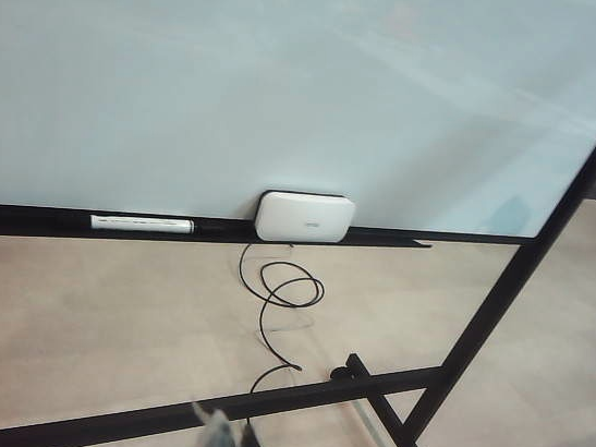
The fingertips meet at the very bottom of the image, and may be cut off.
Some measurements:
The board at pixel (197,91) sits 43.7 cm from the gripper's fingertips.
